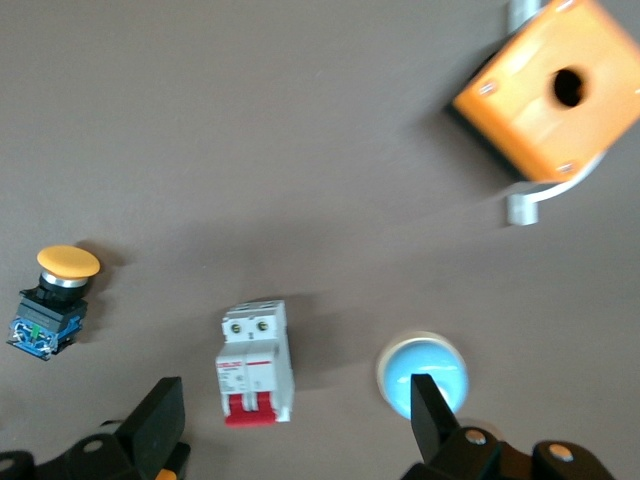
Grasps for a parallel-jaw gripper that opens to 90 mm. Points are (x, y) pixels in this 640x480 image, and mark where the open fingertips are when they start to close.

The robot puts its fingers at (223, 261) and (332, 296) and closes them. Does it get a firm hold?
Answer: No

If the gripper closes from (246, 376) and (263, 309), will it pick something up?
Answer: No

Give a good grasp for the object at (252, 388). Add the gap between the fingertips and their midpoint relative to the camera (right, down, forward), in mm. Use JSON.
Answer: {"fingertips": [[215, 373], [299, 363]], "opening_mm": 58, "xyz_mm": [-44, 86, 263]}

